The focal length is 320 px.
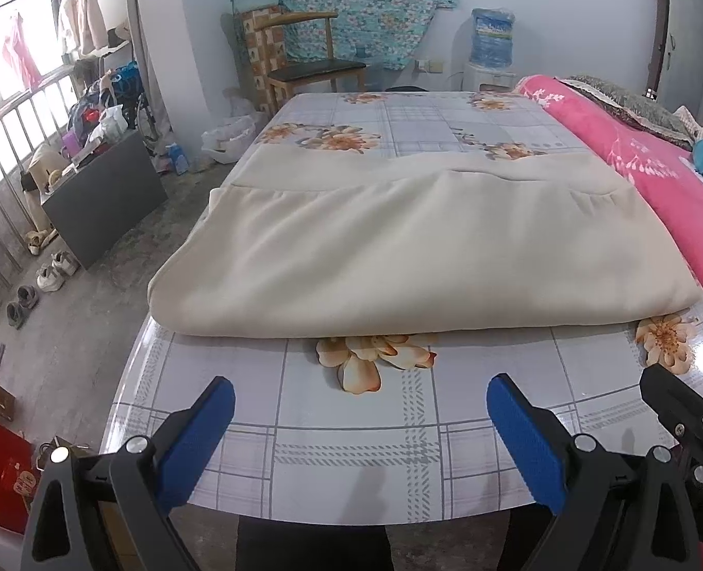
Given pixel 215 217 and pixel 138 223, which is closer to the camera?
pixel 215 217

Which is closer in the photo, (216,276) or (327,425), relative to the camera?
(327,425)

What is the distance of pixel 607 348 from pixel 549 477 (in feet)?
0.661

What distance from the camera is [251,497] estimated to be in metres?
0.154

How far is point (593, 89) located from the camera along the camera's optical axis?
534 mm

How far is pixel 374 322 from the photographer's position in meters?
0.204

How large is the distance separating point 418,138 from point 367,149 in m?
0.087

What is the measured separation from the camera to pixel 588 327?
0.204 m

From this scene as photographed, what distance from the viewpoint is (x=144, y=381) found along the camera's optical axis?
0.205 m

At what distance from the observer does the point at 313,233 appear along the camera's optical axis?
0.256m

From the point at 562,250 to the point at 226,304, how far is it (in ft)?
0.877

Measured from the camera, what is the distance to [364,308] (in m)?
0.203

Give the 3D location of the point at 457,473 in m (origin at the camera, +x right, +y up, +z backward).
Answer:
(0.061, -0.109, -0.153)

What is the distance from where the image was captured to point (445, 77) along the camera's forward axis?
1.677 meters

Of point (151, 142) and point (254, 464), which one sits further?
point (151, 142)

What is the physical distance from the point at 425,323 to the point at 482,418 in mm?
73

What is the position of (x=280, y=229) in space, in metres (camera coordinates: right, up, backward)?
(-0.061, 0.049, -0.265)

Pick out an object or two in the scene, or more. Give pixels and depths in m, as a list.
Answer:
- floral-clothed table (360, 459): 0.166 m
- folded cream garment (411, 253): 0.217 m
